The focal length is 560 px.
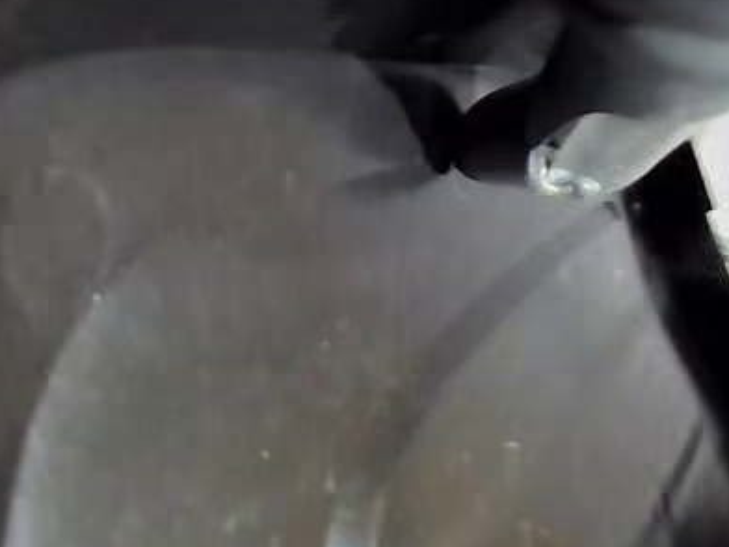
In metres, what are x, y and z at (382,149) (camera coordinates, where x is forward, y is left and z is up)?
(0.089, -0.003, 0.020)

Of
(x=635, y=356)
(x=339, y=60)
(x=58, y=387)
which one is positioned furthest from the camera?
(x=635, y=356)

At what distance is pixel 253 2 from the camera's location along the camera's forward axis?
0.220 feet

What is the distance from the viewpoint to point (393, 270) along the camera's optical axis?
92mm

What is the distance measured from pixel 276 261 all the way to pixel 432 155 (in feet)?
0.115

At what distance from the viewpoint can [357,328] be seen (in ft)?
0.288

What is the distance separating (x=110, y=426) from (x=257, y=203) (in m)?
0.034

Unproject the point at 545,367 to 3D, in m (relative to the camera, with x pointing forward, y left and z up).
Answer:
(0.114, -0.035, -0.018)

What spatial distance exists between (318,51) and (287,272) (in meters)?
0.033

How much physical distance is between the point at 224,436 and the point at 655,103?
63 mm

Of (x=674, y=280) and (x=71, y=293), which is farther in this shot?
(x=674, y=280)

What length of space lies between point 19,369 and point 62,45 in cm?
3.6

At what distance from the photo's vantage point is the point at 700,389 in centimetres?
14.3

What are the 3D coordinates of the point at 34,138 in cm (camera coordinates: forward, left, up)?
(5.8, 3.7, 1.5)

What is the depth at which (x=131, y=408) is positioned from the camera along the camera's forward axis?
6.6 centimetres

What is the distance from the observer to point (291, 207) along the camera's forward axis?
3.14 inches

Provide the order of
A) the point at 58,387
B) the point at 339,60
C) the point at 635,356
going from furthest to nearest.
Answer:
the point at 635,356
the point at 339,60
the point at 58,387

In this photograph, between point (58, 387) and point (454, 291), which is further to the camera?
point (454, 291)

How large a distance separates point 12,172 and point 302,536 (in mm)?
61

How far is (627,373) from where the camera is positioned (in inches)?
5.09

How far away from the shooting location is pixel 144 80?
2.59 inches

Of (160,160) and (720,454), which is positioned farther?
(720,454)

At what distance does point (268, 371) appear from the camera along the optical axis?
0.254 ft
